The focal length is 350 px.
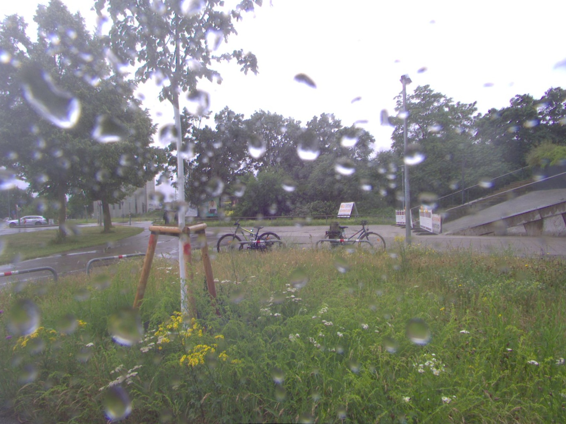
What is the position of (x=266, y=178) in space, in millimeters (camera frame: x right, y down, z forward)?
(-1897, -3750, 41073)

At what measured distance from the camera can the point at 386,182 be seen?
139 feet

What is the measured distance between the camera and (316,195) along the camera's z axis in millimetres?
44095

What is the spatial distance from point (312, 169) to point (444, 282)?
42.4m

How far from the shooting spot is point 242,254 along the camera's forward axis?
30.4 ft

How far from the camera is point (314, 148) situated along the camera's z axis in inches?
2008

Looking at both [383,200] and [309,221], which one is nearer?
[309,221]

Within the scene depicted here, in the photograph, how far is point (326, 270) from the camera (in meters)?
6.49

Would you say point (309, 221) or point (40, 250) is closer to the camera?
point (40, 250)

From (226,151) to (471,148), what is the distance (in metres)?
30.8

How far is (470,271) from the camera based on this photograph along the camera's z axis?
17.2 feet

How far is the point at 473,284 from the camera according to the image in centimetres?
502

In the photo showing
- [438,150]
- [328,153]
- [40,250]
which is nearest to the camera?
[40,250]

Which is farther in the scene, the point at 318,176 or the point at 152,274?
the point at 318,176

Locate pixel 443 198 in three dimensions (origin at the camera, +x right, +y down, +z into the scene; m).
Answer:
(18.21, -1.52, 39.90)

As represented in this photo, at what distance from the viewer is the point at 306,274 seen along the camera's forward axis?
6.43m

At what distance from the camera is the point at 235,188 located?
43.8m

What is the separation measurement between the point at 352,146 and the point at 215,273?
42180 millimetres

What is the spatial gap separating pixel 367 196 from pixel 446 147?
33.0 ft

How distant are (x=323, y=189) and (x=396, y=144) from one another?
11.1m

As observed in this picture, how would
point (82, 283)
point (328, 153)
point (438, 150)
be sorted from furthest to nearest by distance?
point (328, 153) > point (438, 150) > point (82, 283)

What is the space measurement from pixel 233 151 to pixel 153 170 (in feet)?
80.2

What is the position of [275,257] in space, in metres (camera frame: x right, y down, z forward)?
(-0.17, 1.00, 7.81)
